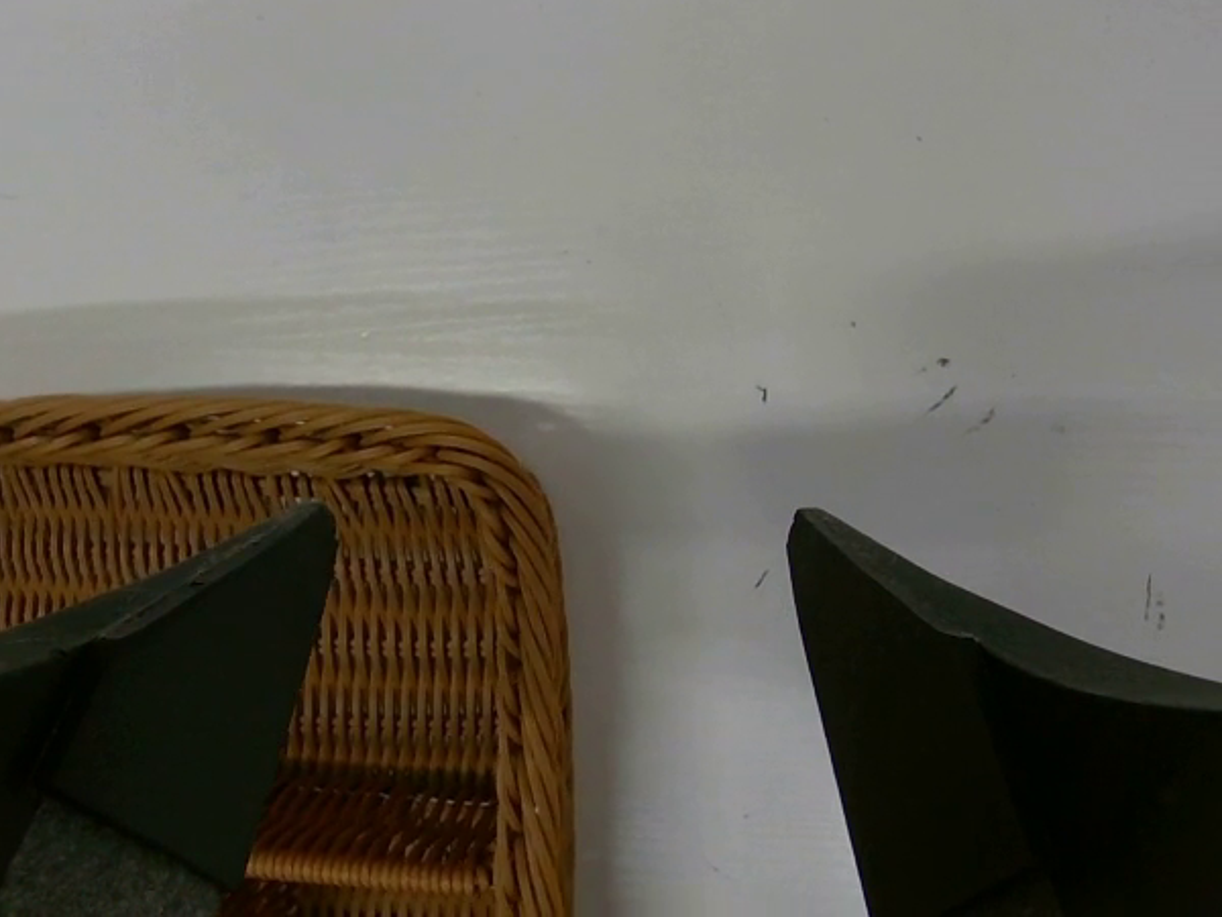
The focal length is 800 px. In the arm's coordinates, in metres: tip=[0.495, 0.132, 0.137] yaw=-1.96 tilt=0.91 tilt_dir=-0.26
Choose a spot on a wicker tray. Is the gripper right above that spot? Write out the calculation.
Wicker tray: at (422, 785)
Spot straight below the gripper: (631, 489)
Gap right in the picture: about -0.069 m
Gap up in the picture: about -0.100 m
Picture right, in the arm's axes = (cos(yaw), sin(yaw)) = (cos(-1.96), sin(-1.96)) = (-0.379, -0.925)
Picture up, in the arm's axes = (-sin(yaw), cos(yaw)) = (0.925, -0.379)
Move = gap right * picture right + gap up * picture up = -0.069 * (-0.379, -0.925) + (-0.100) * (0.925, -0.379) = (-0.066, 0.102) m
New position = tip + move = (0.495, 0.132) + (-0.066, 0.102) = (0.429, 0.234) m
Distance to move = sqrt((-0.066)^2 + 0.102^2) = 0.121 m
Lined up (within 0.02 m)? 0.121 >= 0.02, so no
